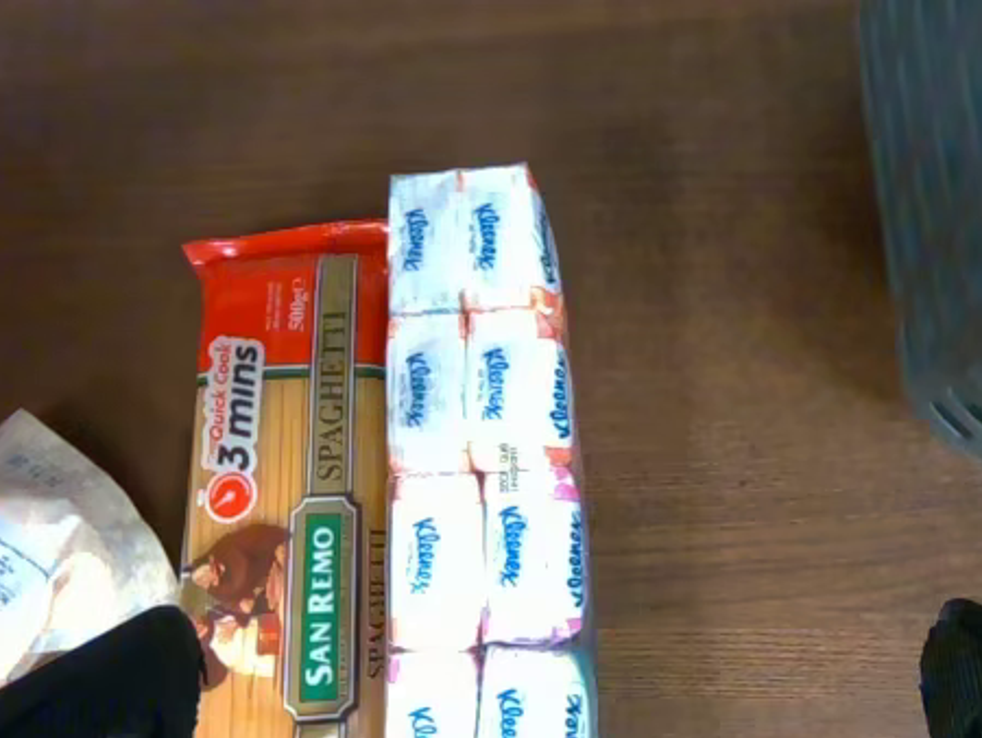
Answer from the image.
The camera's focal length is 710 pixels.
1. After an up-down flip of the picture, where would the San Remo spaghetti packet at column 286, row 481 sit relative to the Kleenex tissue pack at column 489, row 675: left or right?
left
2. Cropping steadily from the left border, which object starts losing pixels first: the Kleenex tissue pack at column 489, row 675 or the San Remo spaghetti packet at column 286, row 481?
the San Remo spaghetti packet
